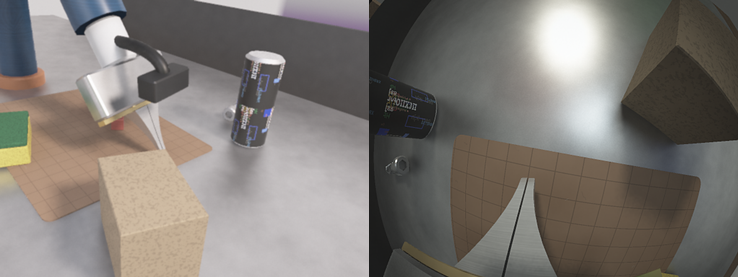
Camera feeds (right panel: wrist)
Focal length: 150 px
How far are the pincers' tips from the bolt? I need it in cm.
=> 17.5 cm
